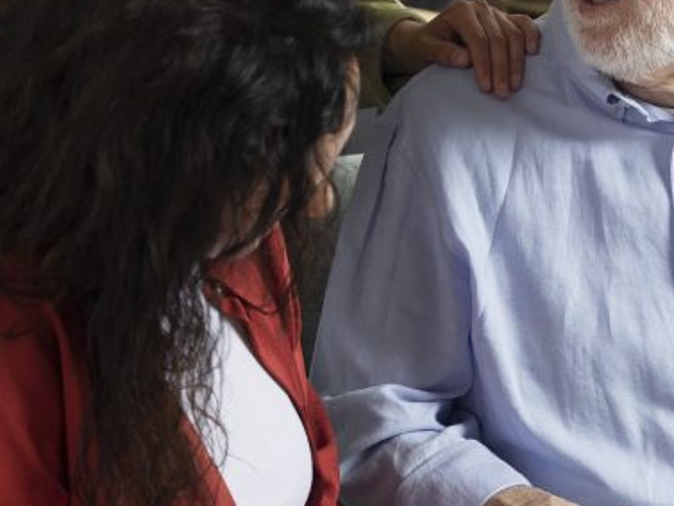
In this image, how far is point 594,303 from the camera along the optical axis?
1.87 m

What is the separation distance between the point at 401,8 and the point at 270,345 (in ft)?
2.52

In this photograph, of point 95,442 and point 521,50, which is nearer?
point 95,442

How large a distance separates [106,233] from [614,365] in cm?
73

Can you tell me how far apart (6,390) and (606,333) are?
0.74m

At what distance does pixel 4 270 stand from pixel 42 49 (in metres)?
0.14

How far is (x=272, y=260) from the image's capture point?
155 centimetres

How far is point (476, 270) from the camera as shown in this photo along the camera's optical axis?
1.85m

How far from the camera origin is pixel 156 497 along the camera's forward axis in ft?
4.27

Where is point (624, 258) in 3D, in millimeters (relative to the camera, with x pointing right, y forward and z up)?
(268, 1884, -5)

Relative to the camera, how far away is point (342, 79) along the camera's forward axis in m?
1.30

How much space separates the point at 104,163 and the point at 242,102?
0.09 meters

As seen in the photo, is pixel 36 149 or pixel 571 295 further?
pixel 571 295

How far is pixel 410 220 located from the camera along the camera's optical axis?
1.90m

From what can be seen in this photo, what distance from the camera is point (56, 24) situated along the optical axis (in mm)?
1271

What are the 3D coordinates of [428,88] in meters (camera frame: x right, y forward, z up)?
(0.09, 1.95, 0.16)

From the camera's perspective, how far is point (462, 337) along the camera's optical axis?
1.86 m

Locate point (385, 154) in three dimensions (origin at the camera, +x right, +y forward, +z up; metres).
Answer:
(0.05, 1.94, 0.09)

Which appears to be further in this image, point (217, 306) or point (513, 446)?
point (513, 446)

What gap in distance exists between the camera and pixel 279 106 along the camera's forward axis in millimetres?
1255

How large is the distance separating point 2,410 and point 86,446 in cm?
6
